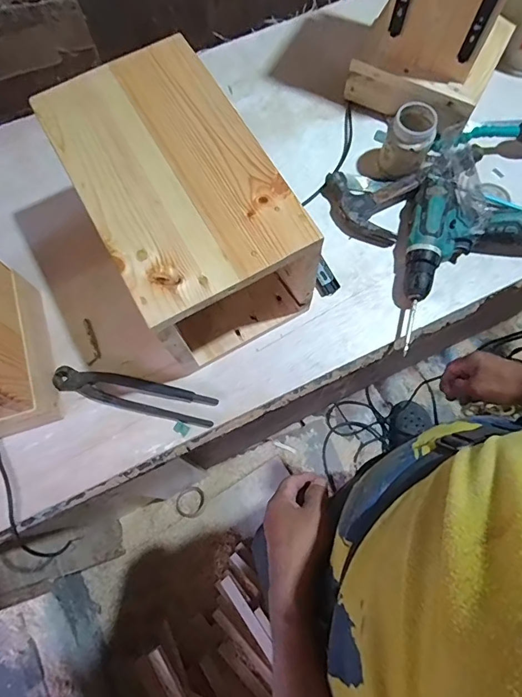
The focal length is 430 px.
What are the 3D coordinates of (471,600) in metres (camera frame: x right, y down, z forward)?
(0.104, 0.124, 0.211)

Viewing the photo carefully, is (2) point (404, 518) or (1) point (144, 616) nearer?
(2) point (404, 518)

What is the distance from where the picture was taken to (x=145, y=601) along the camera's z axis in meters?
1.117

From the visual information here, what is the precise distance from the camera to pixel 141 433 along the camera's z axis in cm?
56.6

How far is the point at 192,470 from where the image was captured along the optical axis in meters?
1.272

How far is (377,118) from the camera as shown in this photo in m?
0.714

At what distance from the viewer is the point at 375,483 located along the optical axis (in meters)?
0.372

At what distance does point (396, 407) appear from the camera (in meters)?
1.323

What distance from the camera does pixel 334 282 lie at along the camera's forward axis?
0.619 metres

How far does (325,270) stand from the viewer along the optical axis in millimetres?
622

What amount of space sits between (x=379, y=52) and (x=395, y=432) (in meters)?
0.971

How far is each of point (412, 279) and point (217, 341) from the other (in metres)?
0.280

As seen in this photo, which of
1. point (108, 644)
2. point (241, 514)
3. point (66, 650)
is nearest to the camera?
point (66, 650)

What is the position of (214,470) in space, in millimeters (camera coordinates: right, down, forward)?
(-141, 365, 1285)

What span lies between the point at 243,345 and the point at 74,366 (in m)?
0.232

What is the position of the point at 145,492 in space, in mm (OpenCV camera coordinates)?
(-329, 408, 1217)

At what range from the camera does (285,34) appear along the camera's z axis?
2.617ft

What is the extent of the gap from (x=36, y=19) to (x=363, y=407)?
1240mm

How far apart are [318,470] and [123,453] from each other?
33.96 inches

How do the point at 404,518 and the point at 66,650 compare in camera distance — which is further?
the point at 66,650

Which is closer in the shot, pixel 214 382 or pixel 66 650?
pixel 214 382

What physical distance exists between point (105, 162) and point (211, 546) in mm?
1049

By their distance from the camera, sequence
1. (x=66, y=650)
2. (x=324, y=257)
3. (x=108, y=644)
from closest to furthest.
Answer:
(x=324, y=257) → (x=66, y=650) → (x=108, y=644)
